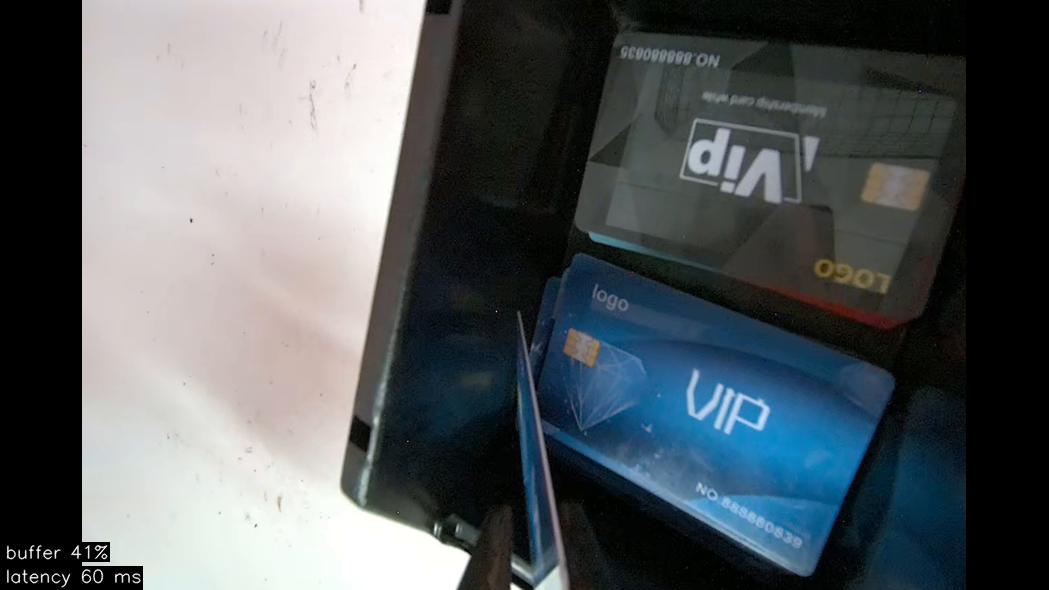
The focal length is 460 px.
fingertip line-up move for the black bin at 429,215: Left by 1 inch, then up by 2 inches
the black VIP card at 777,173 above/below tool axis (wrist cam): Up by 2 inches
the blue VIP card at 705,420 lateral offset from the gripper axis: Right by 2 inches
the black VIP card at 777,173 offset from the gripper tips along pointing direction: 2 inches
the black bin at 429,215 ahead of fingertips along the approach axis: 1 inch
